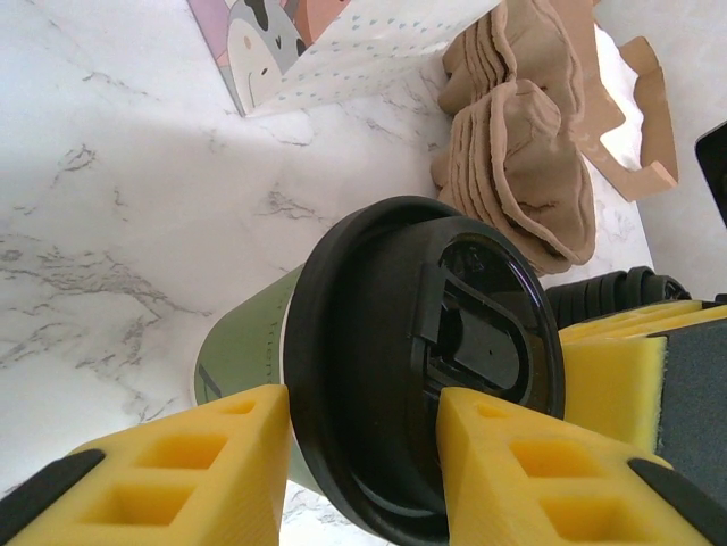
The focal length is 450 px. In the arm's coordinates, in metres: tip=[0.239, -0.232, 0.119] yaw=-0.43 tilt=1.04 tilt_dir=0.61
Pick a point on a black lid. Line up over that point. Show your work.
Black lid: at (415, 302)
Going straight down, the gripper lands at: (366, 409)
Offset right in the image: about 0.001 m
Offset up in the image: about 0.021 m
Image right, in the arm's axes = (cos(yaw), sin(yaw)) = (cos(-0.43), sin(-0.43)) = (0.909, -0.417)
Image up, in the arm's axes = (-sin(yaw), cos(yaw)) = (0.417, 0.909)
Move = offset right * image right + offset up * image up = 0.001 * (0.909, -0.417) + 0.021 * (0.417, 0.909) = (0.010, 0.019) m
Goal = tip + move = (0.239, -0.232) + (0.010, 0.019) = (0.249, -0.213) m
Distance to move = sqrt(0.010^2 + 0.019^2) = 0.021 m
Lined up already (within 0.02 m)? 0.021 >= 0.02, so no
